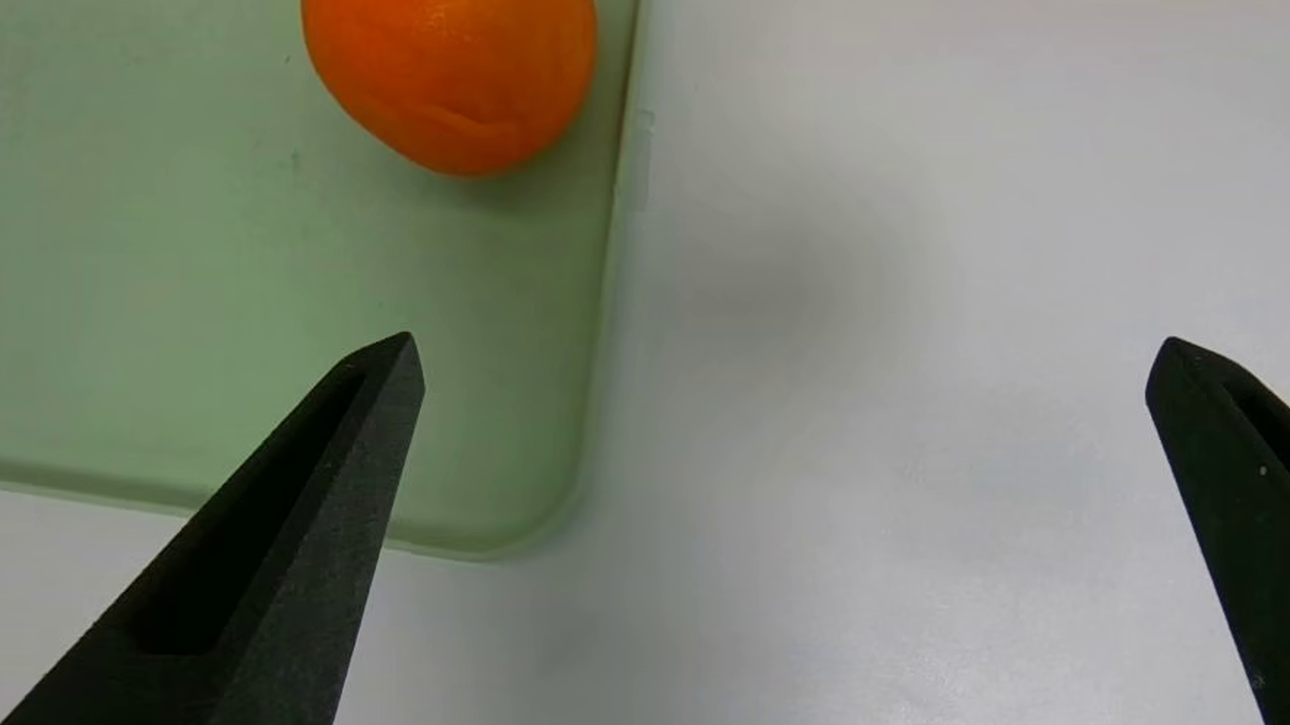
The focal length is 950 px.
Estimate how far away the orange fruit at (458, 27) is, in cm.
23.3
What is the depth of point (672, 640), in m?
0.285
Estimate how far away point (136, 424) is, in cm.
30.1
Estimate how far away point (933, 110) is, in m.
0.282
